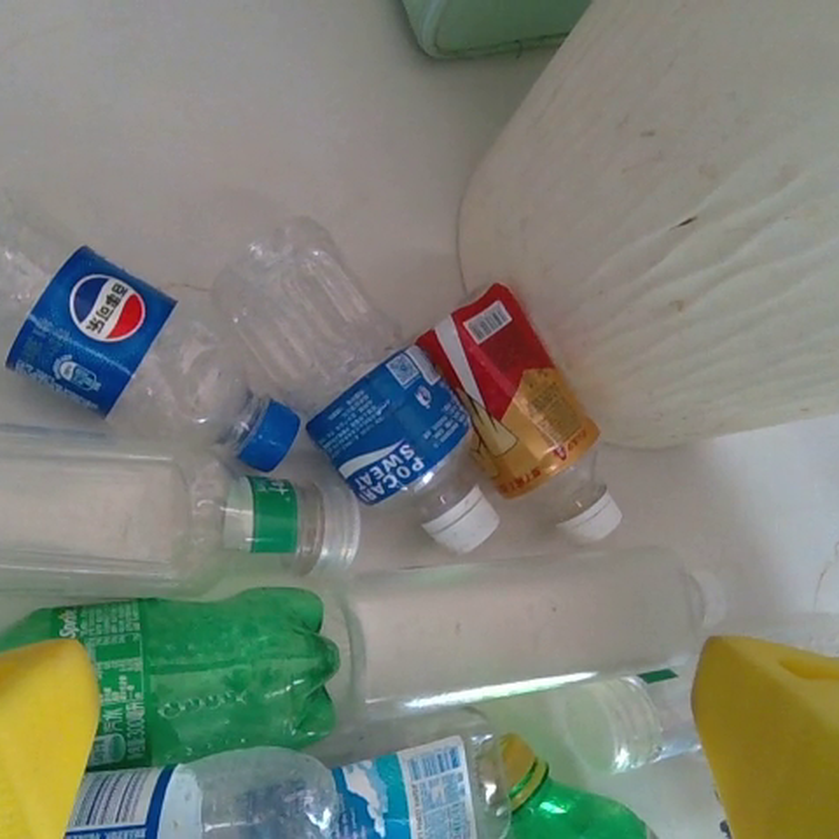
| sideways move to the small bottle at pixel (14, 507) | left: 0.12 m |
| fingertips to the small bottle at pixel (14, 507) along approach axis | 0.12 m |
| fingertips to the Pocari Sweat bottle at pixel (387, 420) along approach axis | 0.18 m |
